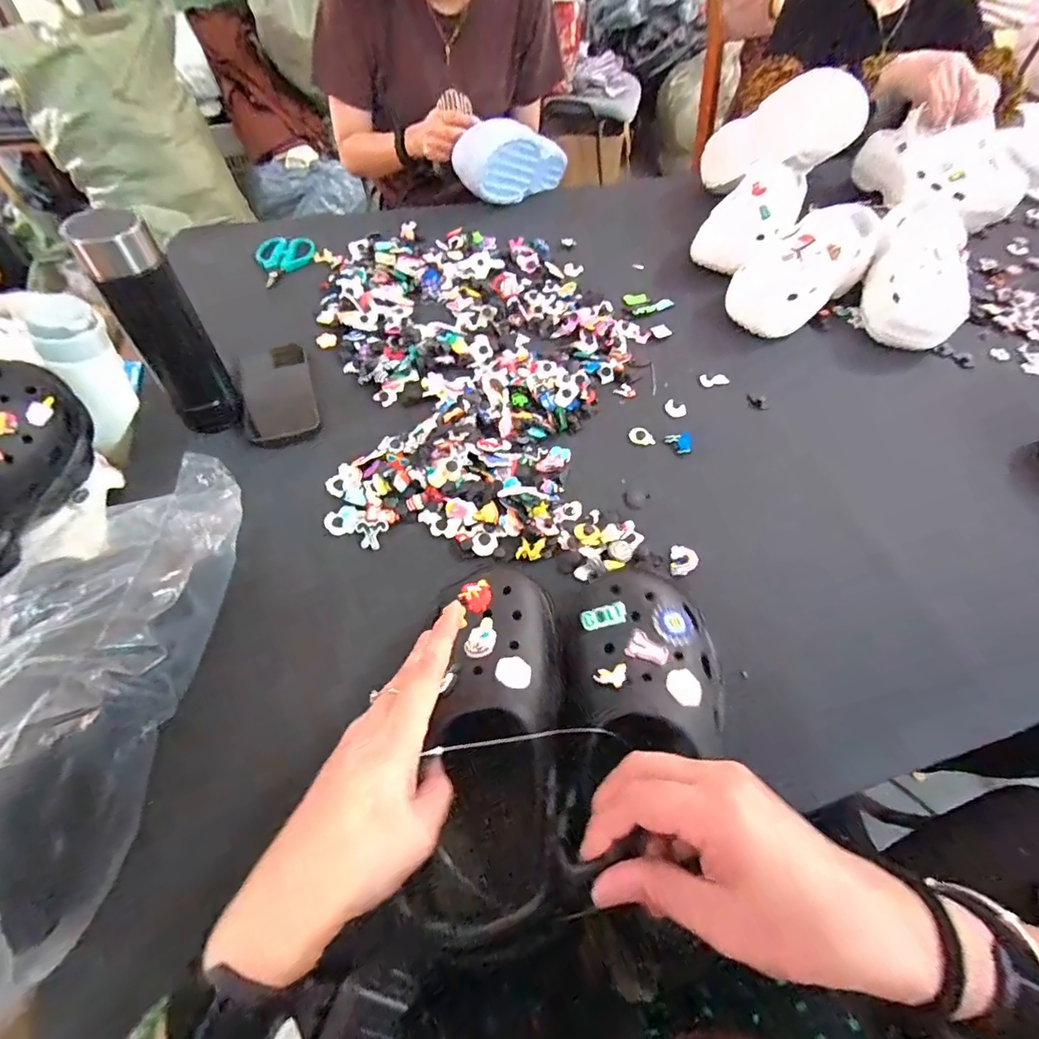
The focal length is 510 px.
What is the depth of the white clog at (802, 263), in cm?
69.1
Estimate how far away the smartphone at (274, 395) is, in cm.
61.7
